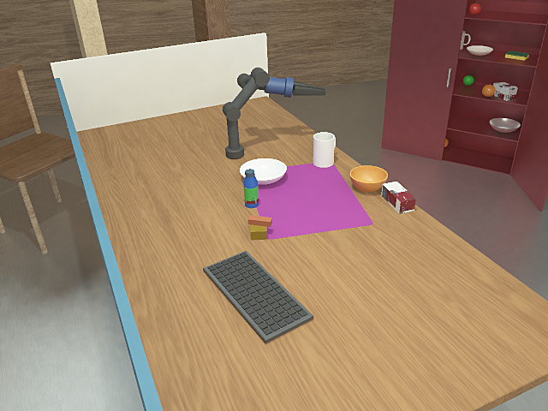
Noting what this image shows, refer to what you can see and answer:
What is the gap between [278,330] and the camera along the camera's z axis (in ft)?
3.585

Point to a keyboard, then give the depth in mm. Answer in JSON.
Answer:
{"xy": [258, 296], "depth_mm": 1184}

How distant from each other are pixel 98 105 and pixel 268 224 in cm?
111.3

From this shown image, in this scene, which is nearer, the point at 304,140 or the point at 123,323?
the point at 123,323

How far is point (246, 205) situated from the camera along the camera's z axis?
61.16 inches

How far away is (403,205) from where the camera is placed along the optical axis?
4.859 feet

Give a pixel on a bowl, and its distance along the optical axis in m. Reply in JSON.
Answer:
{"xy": [368, 176], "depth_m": 1.660}

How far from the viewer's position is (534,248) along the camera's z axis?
2.537 m

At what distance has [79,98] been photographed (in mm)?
2057

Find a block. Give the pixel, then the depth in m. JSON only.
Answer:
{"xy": [259, 221], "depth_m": 1.407}

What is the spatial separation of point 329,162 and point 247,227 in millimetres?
458

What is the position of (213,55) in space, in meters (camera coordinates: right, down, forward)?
(-0.267, -0.665, 2.211)

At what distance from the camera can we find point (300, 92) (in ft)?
5.977

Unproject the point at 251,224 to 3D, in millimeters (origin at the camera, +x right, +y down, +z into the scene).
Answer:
(-65, 55, 1421)

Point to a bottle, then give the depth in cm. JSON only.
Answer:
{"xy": [251, 189], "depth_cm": 151.3}

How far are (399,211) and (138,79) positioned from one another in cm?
127.0

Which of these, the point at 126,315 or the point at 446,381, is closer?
the point at 126,315

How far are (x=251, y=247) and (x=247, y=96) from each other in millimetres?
623

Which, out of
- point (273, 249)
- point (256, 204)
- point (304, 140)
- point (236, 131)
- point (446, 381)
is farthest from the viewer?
point (304, 140)

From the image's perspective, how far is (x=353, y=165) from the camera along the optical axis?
69.66 inches

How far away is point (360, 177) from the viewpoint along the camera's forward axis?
1.659 metres
